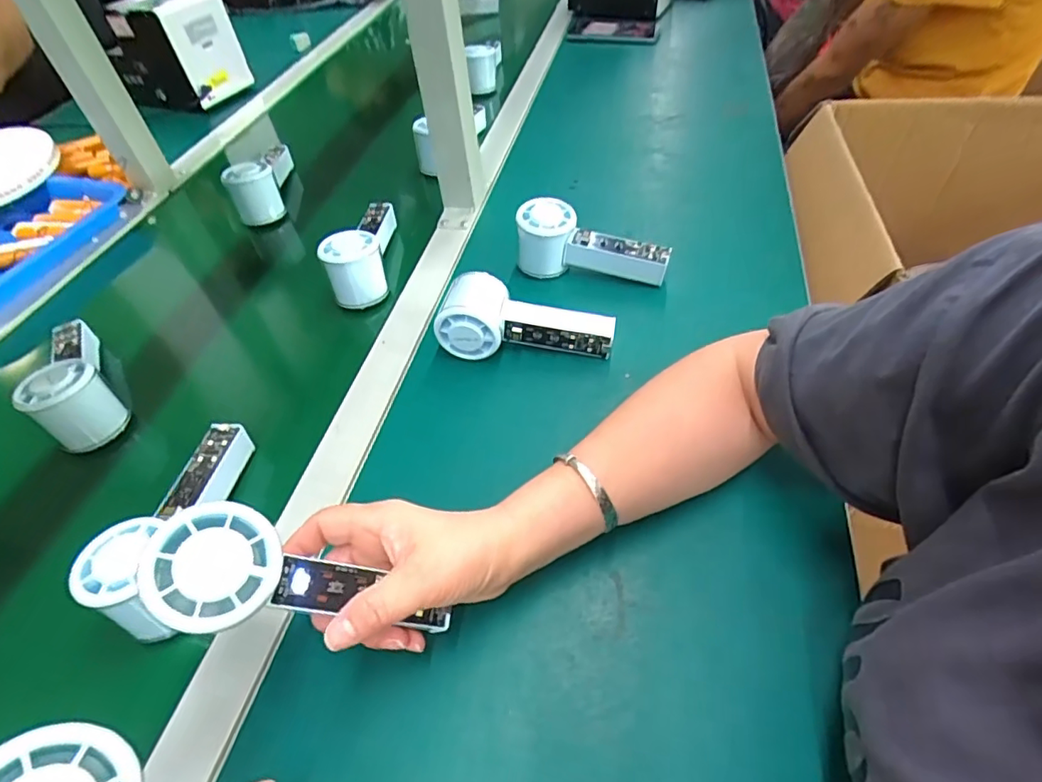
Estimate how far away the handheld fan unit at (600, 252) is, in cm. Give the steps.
Opposite edges: (518, 237), (671, 249)
Actual span ≈ 15.2 cm
Apparent span = √((671 − 518)² + (249 − 237)²) = 153 px
Focal length ≈ 560 px
Depth = focal length × actual span ÷ apparent span = 560 × 15.2 ÷ 153 = 55.6 cm
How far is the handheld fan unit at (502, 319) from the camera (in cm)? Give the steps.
Opposite edges: (443, 298), (607, 357)
Actual span ≈ 15.5 cm
Apparent span = √((607 − 443)² + (357 − 298)²) = 174 px
Depth = focal length × actual span ÷ apparent span = 560 × 15.5 ÷ 174 = 49.9 cm
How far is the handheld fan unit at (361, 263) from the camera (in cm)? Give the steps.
Opposite edges: (371, 203), (371, 307)
Actual span ≈ 10.8 cm
Apparent span = 307 − 203 = 104 px
Depth = focal length × actual span ÷ apparent span = 560 × 10.8 ÷ 104 = 58.2 cm
